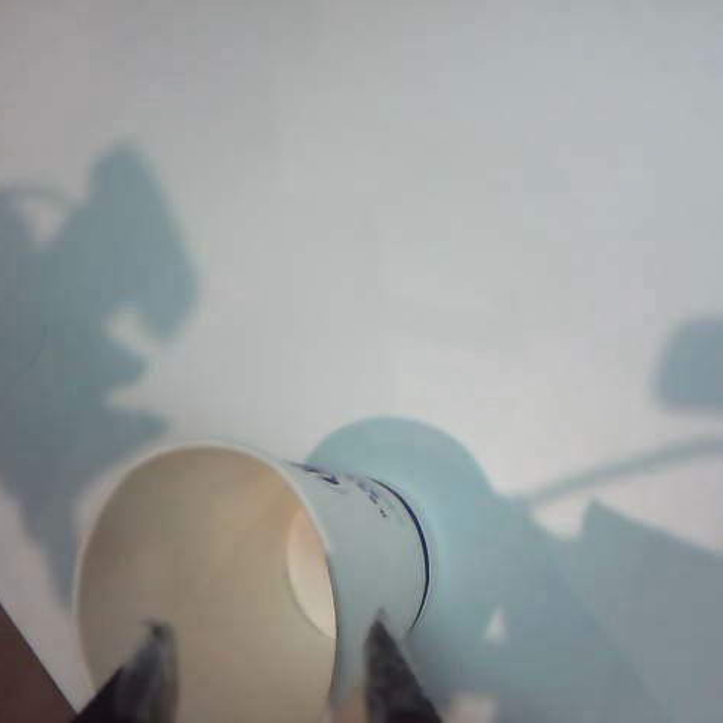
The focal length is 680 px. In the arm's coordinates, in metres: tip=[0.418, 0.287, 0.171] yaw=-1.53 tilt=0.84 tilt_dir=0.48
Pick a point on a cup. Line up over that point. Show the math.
Cup: pixel (271, 561)
Where the gripper would land: (495, 556)
Offset right in the picture: about -0.074 m
Offset up in the picture: about -0.006 m
Picture right, in the arm's axes = (cos(yaw), sin(yaw)) = (cos(-1.53), sin(-1.53)) = (0.041, -0.999)
Picture up, in the arm's axes = (-sin(yaw), cos(yaw)) = (0.999, 0.041)
Move = offset right * picture right + offset up * picture up = -0.074 * (0.041, -0.999) + (-0.006) * (0.999, 0.041) = (-0.009, 0.074) m
Goal = tip + move = (0.418, 0.287) + (-0.009, 0.074) = (0.409, 0.361) m
Distance to move = sqrt((-0.009)^2 + 0.074^2) = 0.075 m
Lined up already (within 0.02 m)? 0.075 >= 0.02, so no
